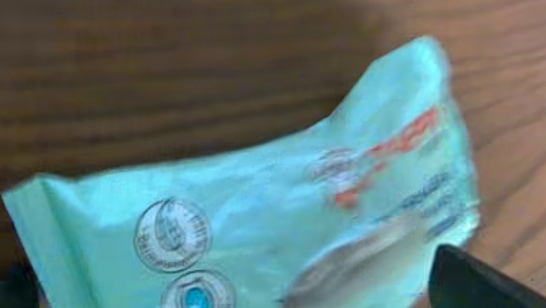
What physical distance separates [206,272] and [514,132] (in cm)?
17.1

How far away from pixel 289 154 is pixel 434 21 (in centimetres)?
10.3

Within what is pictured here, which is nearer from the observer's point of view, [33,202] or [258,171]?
[33,202]

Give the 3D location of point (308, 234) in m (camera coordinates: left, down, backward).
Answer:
(-0.008, 0.018, -0.101)

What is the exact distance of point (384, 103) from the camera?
0.121 m

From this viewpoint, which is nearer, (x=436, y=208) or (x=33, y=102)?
(x=33, y=102)

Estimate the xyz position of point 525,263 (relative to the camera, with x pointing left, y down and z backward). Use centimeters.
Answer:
(-11.2, 4.9, -21.3)

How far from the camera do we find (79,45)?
0.100 m

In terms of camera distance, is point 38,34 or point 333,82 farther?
point 333,82

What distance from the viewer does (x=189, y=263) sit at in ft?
0.289

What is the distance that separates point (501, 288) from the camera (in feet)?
0.251

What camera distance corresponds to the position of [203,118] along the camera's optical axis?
0.119 m

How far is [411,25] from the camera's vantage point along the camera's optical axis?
0.548ft

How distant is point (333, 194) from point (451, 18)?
11.3cm

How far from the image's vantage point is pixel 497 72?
0.199m

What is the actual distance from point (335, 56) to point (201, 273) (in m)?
0.087

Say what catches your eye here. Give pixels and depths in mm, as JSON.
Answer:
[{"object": "mint-green packet", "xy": [255, 257], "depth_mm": 95}]

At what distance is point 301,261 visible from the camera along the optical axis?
0.100 m
